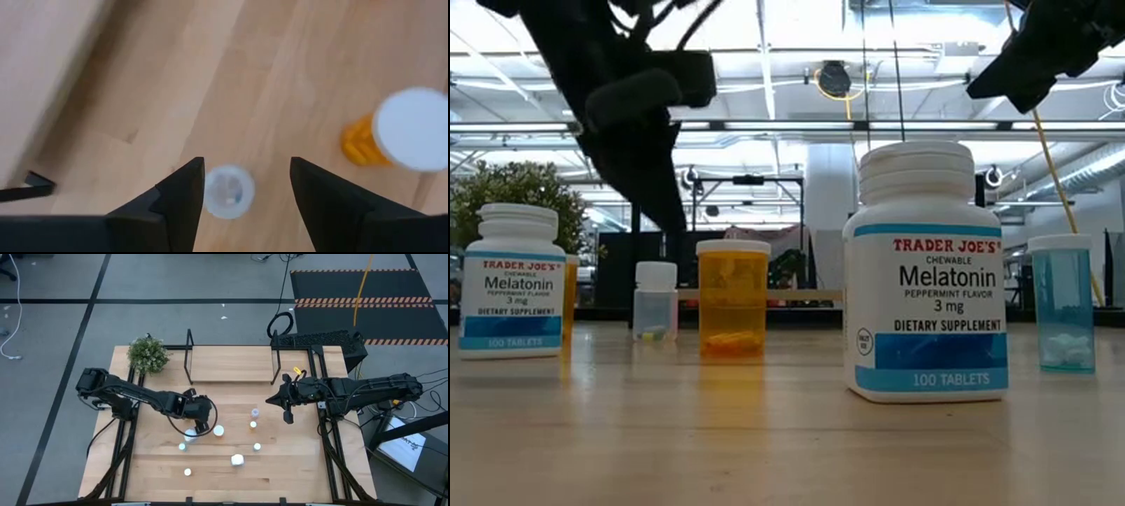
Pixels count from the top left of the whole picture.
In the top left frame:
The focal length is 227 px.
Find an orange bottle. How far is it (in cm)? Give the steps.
Position in the image: (410, 133)
Edge pixels: (393, 94), (393, 164)
Apparent size = 164 - 94 = 70 px
True size ≈ 3.9 cm
Distance from the camera = focal length × true size / apparent size = 227 × 3.9 / 70 = 12.6 cm
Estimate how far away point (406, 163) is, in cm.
11.8
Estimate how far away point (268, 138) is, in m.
0.191
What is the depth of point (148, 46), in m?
0.221
